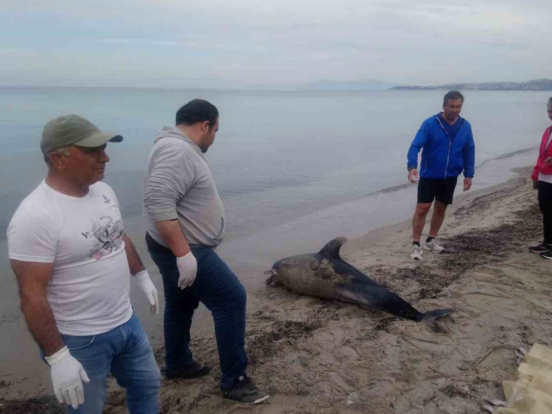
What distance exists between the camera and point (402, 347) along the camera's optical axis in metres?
4.07

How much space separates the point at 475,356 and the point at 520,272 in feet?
7.37

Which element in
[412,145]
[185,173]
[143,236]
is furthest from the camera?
[143,236]

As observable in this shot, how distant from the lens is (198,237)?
3149mm

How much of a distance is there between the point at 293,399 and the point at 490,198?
949 centimetres

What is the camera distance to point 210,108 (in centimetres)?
315

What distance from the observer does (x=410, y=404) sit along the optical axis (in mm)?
3287

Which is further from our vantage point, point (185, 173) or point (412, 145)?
point (412, 145)

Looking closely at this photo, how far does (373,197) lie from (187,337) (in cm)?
961

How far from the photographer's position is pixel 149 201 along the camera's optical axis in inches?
114

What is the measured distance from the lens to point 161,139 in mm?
3058

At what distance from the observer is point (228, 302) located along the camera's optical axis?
3.24 meters

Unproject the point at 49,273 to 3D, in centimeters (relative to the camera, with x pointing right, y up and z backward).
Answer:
(-110, -32, -212)

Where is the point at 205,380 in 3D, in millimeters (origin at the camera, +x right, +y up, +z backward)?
(-617, -1515, -3788)

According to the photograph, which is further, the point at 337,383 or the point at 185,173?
the point at 337,383

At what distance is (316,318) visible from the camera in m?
4.92

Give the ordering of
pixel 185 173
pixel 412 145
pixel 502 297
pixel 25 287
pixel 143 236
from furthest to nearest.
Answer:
1. pixel 143 236
2. pixel 412 145
3. pixel 502 297
4. pixel 185 173
5. pixel 25 287

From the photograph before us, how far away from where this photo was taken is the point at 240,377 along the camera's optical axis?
3439mm

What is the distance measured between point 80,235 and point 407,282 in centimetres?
448

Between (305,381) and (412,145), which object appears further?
(412,145)

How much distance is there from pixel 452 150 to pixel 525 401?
3.62 meters

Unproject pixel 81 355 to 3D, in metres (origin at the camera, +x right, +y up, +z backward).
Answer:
(-1.04, -0.80, -2.34)

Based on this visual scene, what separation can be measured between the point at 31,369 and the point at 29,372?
0.14 feet
